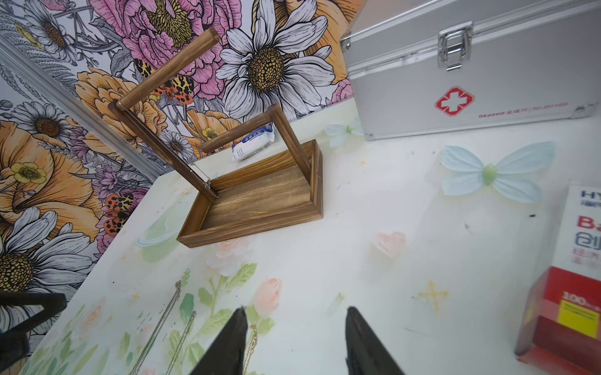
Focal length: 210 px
Which horizontal direction does the brown wooden jewelry display stand at (270, 196) take toward the silver first-aid case at (451, 64) in this image, right or left? -> Right.
in the photo, does the brown wooden jewelry display stand at (270, 196) have to go down or up to get to the silver first-aid case at (451, 64)? -> Up.
Is 400 millimetres forward too short, in the sense that the gripper's fingertips would stop short of the silver first-aid case at (451, 64)? True or false? -> False.
Along the camera's depth axis, is the brown wooden jewelry display stand at (270, 196) farther or closer than the silver first-aid case at (451, 64)? -> Farther.
